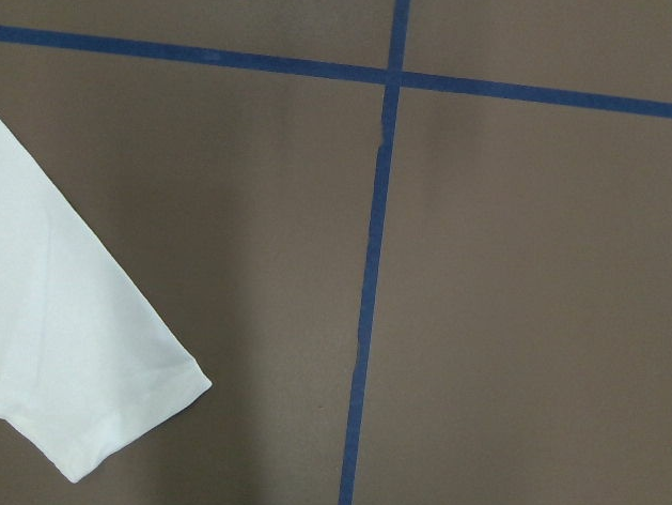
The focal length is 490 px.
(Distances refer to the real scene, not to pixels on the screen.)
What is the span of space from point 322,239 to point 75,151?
17.2cm

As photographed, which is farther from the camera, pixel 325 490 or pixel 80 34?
pixel 325 490

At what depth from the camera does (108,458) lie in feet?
1.150

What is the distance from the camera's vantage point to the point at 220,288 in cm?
33.9

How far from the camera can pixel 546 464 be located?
36.5 cm

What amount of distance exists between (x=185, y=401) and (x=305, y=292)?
4.49 inches

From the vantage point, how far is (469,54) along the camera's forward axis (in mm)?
326

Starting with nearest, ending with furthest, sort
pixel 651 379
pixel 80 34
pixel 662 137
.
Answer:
1. pixel 80 34
2. pixel 662 137
3. pixel 651 379

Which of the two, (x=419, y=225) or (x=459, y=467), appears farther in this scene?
(x=459, y=467)

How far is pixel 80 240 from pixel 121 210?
0.111 ft

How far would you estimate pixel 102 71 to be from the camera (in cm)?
31.9

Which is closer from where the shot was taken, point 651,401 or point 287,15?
point 287,15

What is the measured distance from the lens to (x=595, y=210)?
13.49 inches

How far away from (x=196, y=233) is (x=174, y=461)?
164 mm

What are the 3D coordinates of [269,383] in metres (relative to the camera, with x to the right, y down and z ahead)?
(-0.047, 0.092, 0.348)

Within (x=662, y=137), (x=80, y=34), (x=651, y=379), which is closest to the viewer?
(x=80, y=34)

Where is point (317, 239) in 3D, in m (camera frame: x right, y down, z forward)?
(-0.012, -0.009, 0.337)

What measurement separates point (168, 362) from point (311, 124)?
0.190 metres

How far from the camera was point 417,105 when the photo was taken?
12.94 inches

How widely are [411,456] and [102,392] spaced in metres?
0.224

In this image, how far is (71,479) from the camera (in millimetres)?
350

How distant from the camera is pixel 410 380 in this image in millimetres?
353

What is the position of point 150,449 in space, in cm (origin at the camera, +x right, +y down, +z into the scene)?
(-13.2, 14.0, 35.1)
